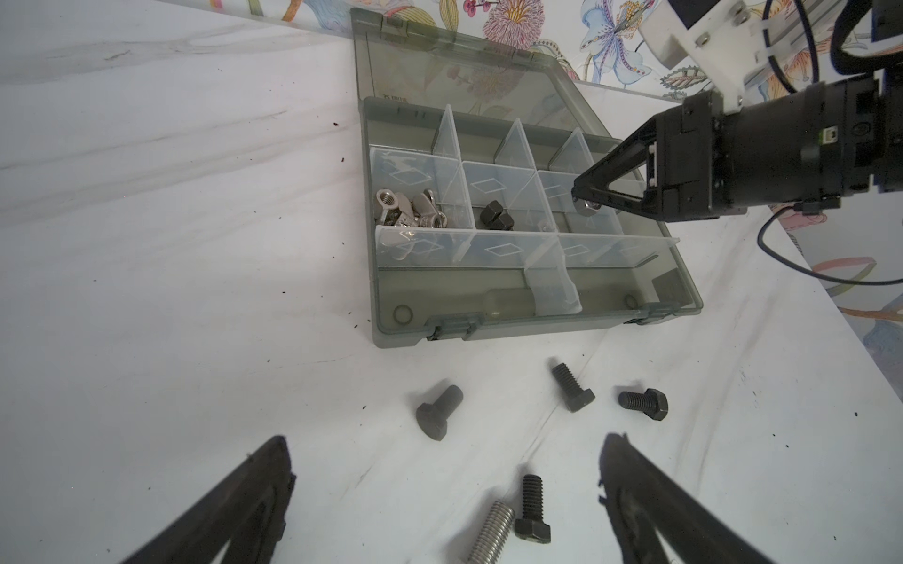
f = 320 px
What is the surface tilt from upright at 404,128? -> 4°
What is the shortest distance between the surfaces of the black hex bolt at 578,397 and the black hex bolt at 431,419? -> 8.6 cm
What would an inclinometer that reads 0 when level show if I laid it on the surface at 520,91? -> 3°
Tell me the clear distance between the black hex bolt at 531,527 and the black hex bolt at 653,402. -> 10.2 cm
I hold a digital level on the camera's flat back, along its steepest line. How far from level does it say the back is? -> 31°
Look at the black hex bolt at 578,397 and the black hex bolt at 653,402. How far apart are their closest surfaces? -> 4.2 cm
